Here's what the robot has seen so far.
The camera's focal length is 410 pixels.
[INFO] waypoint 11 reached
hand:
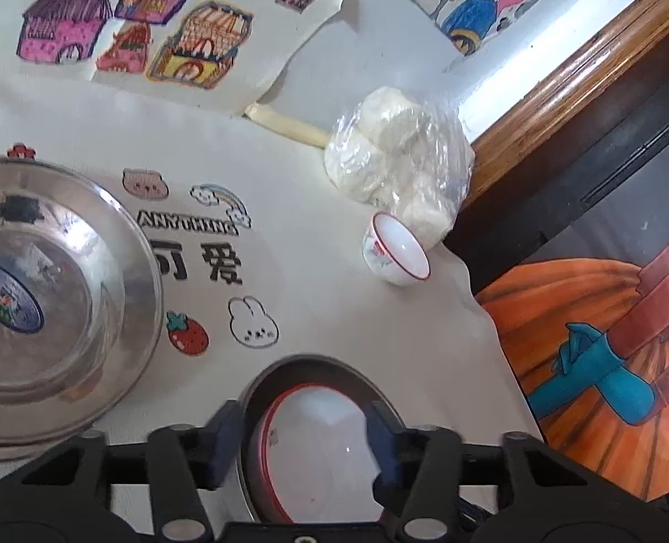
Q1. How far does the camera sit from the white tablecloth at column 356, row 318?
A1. approx. 36.9 cm

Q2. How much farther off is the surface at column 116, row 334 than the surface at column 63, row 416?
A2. approx. 4.6 cm

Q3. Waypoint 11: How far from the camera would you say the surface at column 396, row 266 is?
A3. approx. 41.3 cm

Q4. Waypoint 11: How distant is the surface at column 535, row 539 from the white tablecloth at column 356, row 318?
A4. approx. 31.9 cm

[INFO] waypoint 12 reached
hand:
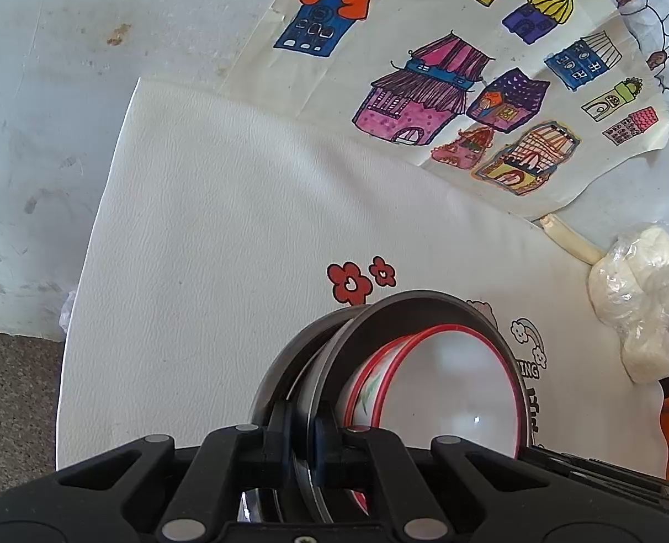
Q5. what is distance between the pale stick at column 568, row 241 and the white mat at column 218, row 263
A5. approx. 43.0 cm

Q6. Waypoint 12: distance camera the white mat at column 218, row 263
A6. approx. 21.3 cm

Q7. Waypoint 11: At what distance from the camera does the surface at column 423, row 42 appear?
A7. approx. 48.7 cm

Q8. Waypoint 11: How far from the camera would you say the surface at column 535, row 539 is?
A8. approx. 5.0 cm

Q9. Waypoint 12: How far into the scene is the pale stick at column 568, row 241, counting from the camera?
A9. approx. 45.7 cm

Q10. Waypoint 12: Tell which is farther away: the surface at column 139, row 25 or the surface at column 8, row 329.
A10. the surface at column 8, row 329

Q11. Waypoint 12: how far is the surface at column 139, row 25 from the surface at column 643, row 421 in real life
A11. approx. 72.2 cm

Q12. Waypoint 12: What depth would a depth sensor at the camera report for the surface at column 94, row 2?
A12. approx. 18.2 cm

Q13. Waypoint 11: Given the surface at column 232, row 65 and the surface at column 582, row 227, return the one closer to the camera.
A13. the surface at column 232, row 65

